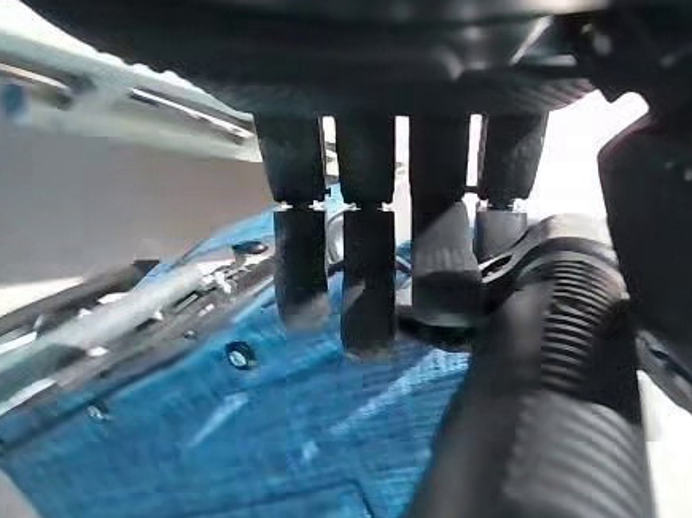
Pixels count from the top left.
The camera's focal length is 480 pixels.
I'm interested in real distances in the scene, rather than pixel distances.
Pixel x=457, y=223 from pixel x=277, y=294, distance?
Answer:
2.0 in.
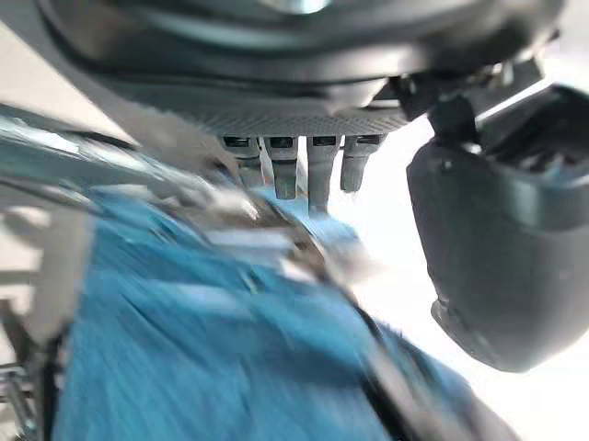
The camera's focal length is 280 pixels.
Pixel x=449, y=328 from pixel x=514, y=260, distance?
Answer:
1.7 in.
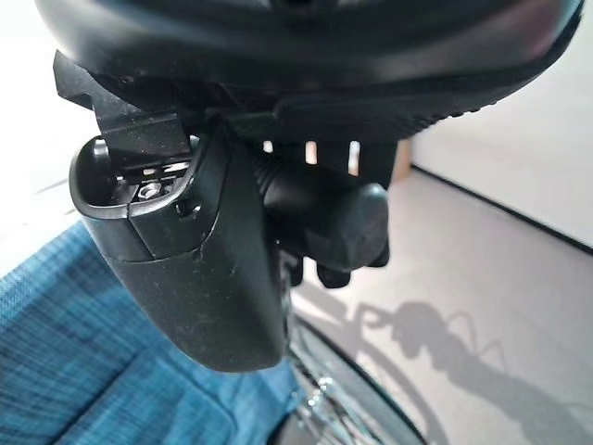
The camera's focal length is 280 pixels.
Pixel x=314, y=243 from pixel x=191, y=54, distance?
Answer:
2.1 in.
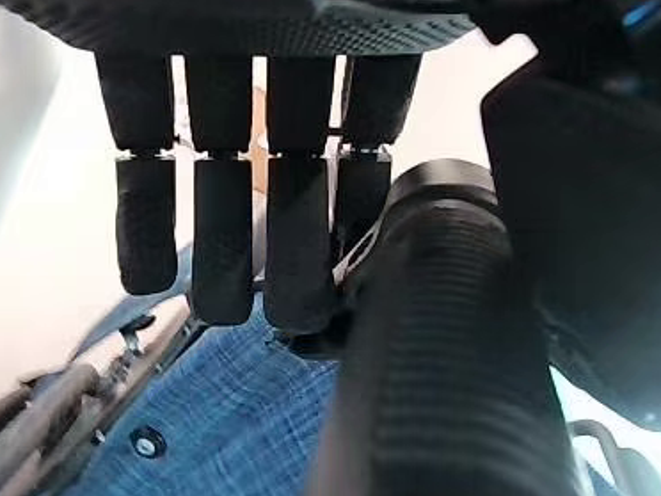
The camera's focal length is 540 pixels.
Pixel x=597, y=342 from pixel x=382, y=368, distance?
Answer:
1.2 in.
